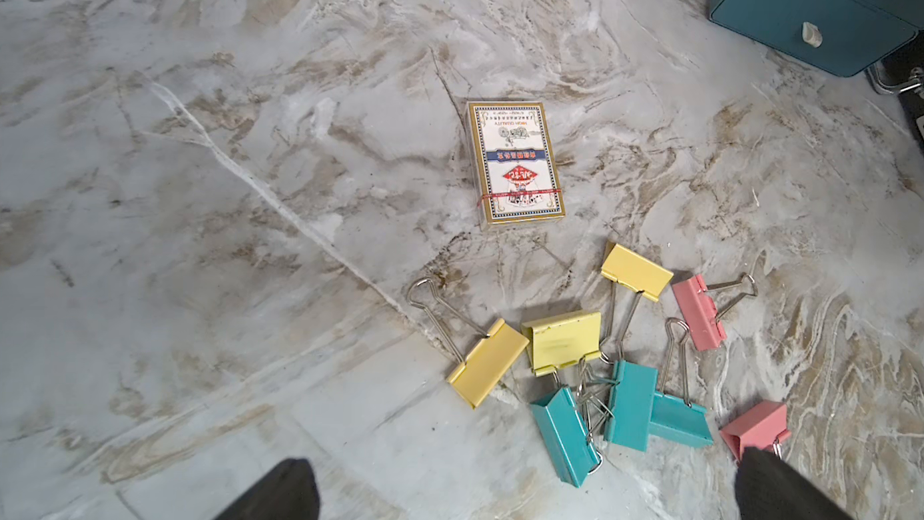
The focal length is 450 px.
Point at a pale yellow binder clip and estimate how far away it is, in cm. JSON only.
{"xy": [479, 371], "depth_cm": 28.0}
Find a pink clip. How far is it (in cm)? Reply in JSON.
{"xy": [759, 430], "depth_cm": 32.4}
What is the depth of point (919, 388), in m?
0.404
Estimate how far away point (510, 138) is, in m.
0.325
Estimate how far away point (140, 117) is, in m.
0.271
